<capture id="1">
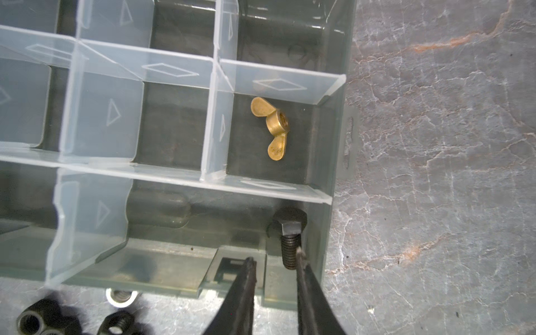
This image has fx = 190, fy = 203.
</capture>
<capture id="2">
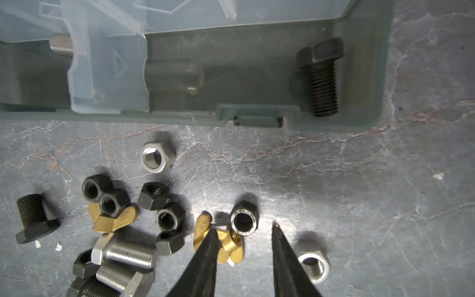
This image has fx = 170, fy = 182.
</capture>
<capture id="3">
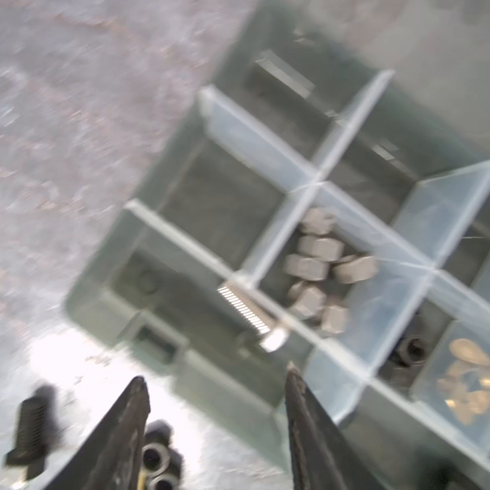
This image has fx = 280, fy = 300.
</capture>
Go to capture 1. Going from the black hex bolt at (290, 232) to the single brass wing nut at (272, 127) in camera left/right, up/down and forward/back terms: 0.5 in left, 2.8 in up and 0.3 in forward.
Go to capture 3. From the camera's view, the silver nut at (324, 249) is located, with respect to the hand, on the right.
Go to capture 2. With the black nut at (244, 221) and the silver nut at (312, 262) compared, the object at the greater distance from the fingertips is the silver nut.
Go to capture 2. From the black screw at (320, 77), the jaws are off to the left as seen in the photo.
